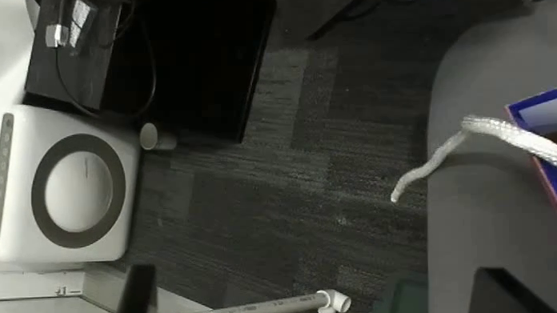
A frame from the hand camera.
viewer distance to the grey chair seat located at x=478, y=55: 0.77 m
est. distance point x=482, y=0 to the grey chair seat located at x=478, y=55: 0.64 m
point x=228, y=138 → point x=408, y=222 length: 0.57 m
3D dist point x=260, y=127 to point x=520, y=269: 1.04 m
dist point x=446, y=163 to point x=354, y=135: 0.71 m
